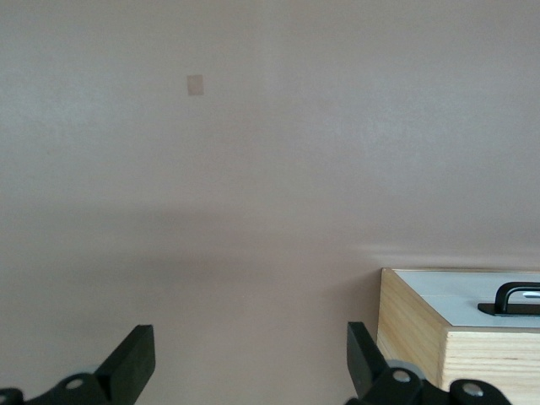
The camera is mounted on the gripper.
Which sits further from the lens, the handle at [501, 299] or the point at [490, 358]?
Answer:
the handle at [501, 299]
Between the point at [490, 358] and the handle at [501, 299], what's the distance? Roughly is fine.
Answer:
8 centimetres
How far does the point at [101, 212] lie from the point of view of this shot? Roughly is fine.
Answer:
52 centimetres
Guess how far the point at [164, 317] is from the lens. Roughly is fine.
Answer:
54 centimetres
Between the point at [387, 391] and the point at [342, 15], which is further from where the shot was taken?
Answer:
the point at [342, 15]
